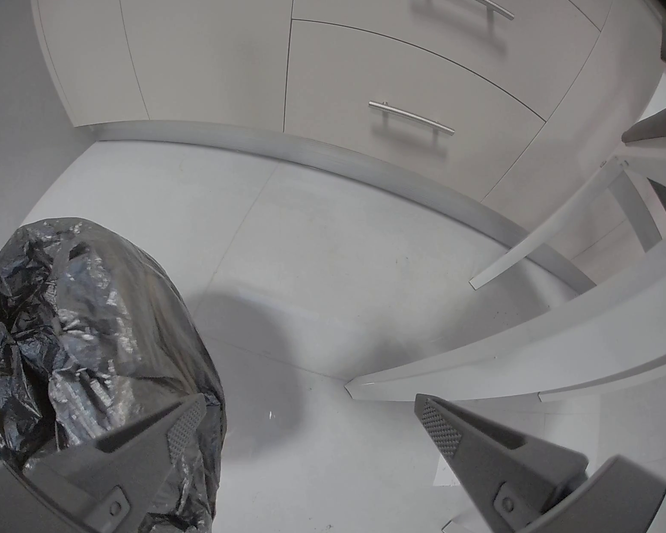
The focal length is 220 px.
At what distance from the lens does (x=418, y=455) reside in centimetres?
27.4

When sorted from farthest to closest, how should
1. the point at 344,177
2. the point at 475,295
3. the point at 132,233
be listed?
the point at 344,177 → the point at 475,295 → the point at 132,233

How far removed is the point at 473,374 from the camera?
100mm

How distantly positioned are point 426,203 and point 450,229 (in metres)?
0.091

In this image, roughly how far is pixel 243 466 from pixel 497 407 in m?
0.472

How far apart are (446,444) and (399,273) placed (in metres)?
0.390

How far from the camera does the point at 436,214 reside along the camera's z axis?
1.864ft

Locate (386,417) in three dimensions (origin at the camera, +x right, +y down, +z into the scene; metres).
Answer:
(0.089, 0.231, 0.299)

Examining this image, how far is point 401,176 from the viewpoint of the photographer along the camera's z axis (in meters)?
0.510

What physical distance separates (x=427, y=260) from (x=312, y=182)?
32.4 centimetres

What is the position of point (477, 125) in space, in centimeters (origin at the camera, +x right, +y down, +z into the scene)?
(26.2, -25.2, 32.9)

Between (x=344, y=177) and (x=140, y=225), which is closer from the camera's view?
(x=140, y=225)

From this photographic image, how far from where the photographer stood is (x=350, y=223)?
48.2 centimetres

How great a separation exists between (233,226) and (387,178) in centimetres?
37.6

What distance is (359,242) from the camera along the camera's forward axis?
459 mm

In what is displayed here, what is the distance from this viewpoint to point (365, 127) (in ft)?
1.291

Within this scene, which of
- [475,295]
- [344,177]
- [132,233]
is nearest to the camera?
[132,233]

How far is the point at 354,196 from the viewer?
20.92 inches

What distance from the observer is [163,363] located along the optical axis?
0.084m

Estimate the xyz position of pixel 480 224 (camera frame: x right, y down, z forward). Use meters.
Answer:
(0.405, -0.119, 0.554)

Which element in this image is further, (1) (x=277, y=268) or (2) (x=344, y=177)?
(2) (x=344, y=177)

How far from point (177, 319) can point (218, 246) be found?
0.314m
